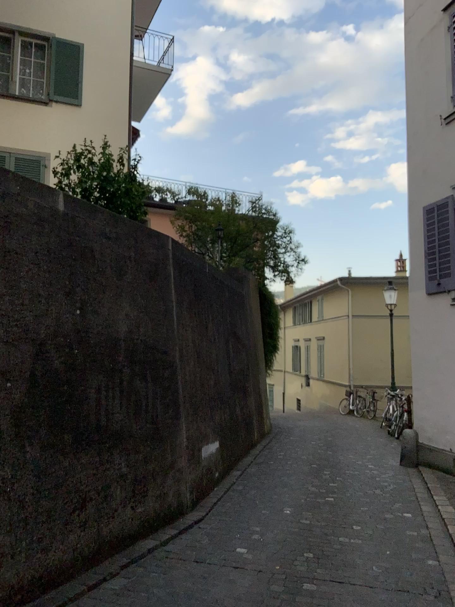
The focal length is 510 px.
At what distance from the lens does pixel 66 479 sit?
3439 mm

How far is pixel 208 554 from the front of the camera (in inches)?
154

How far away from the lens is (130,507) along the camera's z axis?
410cm

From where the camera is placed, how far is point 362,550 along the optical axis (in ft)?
13.5

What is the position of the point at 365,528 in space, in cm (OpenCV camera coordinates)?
(124, 206, 461)

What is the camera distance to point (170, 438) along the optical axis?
4.85 meters

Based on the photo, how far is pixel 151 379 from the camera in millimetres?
4660

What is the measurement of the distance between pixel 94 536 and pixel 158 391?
1.43 m

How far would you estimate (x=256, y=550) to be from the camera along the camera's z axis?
403 centimetres

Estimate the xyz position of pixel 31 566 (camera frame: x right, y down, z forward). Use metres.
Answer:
(-1.18, 1.58, 3.04)

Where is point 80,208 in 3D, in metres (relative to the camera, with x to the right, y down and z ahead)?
(-1.16, -0.73, 3.99)

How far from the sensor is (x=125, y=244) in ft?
14.6

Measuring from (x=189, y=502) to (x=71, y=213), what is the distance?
2.98 metres

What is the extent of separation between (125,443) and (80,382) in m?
0.77

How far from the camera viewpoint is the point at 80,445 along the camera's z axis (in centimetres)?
364
